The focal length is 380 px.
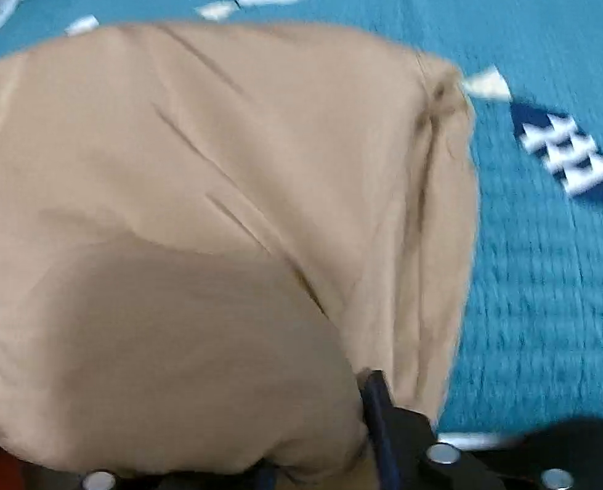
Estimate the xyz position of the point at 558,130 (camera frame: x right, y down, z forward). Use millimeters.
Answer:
(184, -90, 223)

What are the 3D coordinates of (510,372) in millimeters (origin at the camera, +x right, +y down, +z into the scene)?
(114, 67, 177)

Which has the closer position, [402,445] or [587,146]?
[402,445]

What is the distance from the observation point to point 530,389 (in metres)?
0.17

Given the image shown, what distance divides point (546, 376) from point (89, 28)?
53.7 centimetres

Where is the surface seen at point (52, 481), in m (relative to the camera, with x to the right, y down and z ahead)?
(-0.170, 0.148, 0.175)

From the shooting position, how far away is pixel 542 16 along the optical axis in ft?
0.90

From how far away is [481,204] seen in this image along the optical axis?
212 mm

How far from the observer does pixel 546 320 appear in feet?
0.60

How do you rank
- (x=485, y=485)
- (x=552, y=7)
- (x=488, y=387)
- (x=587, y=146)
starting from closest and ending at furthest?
(x=485, y=485) < (x=488, y=387) < (x=587, y=146) < (x=552, y=7)

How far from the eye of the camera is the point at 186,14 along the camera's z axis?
1.042 feet

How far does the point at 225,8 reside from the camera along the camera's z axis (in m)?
0.31

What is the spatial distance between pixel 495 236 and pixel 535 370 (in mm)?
81

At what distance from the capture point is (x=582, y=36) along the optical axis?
26.2 centimetres

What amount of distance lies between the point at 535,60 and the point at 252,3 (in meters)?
0.26

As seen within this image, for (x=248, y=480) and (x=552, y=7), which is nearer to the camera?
(x=248, y=480)

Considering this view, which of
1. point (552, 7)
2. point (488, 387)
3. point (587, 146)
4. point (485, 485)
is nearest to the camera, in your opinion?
point (485, 485)

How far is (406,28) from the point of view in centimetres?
27.5

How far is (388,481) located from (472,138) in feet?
0.73

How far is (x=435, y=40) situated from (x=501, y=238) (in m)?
0.18

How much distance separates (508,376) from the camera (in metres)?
0.18

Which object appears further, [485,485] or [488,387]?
[488,387]
